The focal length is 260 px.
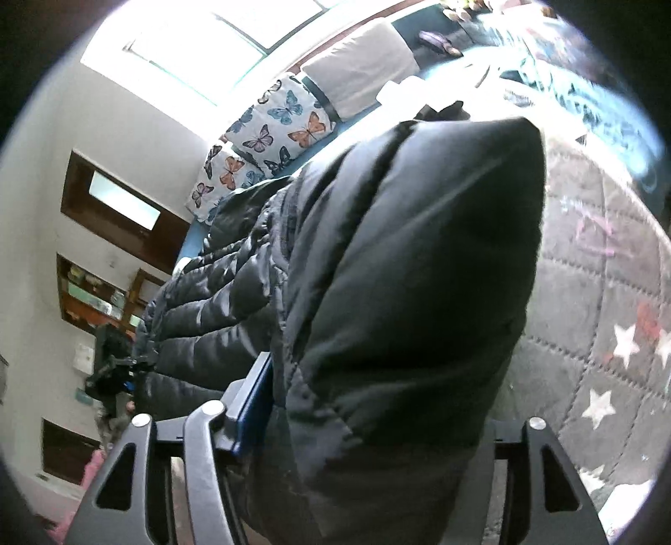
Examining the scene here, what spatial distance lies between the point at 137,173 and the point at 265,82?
3.876 feet

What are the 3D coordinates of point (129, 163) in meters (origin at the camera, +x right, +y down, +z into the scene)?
(-1.509, -0.926, 1.270)

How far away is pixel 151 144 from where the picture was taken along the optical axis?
1235mm

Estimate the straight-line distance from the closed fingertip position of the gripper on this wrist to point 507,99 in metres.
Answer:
0.343

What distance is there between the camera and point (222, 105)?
1.558 m

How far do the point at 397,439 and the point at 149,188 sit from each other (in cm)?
219.0

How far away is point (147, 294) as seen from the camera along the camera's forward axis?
7.772 ft

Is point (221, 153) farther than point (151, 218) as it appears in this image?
No

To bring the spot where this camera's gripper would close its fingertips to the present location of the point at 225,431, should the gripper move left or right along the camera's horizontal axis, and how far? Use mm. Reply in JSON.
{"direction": "left", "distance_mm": 36}

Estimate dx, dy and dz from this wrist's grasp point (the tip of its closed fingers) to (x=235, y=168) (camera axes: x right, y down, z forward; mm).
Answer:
(-597, -752, 1195)

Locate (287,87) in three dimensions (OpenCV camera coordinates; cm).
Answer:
(-25.6, -105.3, 102.8)

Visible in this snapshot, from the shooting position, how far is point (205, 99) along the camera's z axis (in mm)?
1539

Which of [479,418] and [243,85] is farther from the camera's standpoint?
[243,85]

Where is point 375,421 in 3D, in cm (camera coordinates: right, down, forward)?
(1.0, 3.5, 6.2)

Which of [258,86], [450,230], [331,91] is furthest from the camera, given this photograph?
[258,86]

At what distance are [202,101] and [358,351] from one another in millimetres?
2415

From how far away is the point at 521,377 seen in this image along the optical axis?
0.114 metres

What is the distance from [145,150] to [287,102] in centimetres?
109.5

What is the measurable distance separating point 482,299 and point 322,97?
148.2 centimetres

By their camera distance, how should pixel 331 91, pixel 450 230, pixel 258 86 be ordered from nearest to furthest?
pixel 450 230
pixel 331 91
pixel 258 86

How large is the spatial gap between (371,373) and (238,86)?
2.262 meters

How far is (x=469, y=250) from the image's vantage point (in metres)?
0.053

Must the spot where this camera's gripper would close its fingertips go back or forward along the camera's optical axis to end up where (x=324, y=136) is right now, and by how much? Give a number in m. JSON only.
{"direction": "forward", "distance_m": 1.068}

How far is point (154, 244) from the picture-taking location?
2.068 metres

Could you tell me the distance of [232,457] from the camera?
0.197ft

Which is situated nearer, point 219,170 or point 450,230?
point 450,230

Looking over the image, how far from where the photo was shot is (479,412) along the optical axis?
61 millimetres
